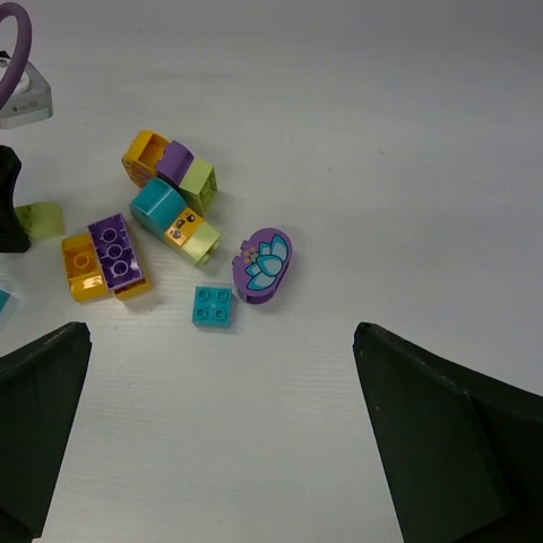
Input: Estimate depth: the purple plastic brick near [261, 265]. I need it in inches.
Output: 14.7 in
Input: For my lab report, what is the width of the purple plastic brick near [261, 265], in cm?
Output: 4.0 cm
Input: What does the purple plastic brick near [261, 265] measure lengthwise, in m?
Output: 0.066 m
